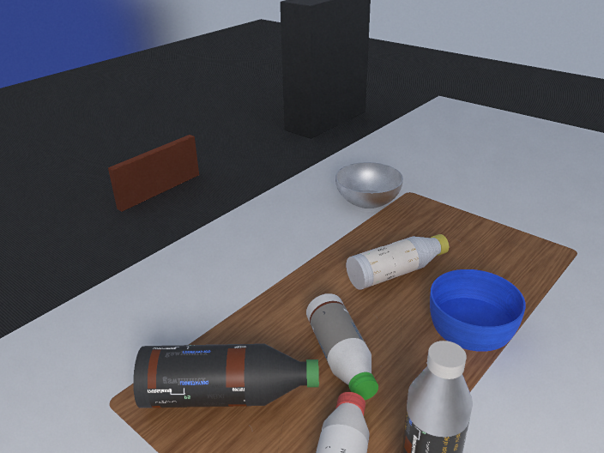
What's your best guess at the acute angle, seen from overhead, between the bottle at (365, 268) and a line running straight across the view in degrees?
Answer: 28
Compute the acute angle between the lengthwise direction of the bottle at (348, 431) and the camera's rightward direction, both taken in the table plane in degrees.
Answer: 77
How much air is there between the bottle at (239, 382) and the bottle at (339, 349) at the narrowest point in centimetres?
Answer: 1.6
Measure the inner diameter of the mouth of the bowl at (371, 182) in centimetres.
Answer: 11.4
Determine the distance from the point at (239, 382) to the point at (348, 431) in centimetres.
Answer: 12.6
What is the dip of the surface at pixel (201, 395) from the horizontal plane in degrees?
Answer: 81
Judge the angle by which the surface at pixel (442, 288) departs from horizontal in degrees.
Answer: 83
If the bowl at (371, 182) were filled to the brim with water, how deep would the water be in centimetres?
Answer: 4.4
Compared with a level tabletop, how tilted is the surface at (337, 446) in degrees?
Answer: 5
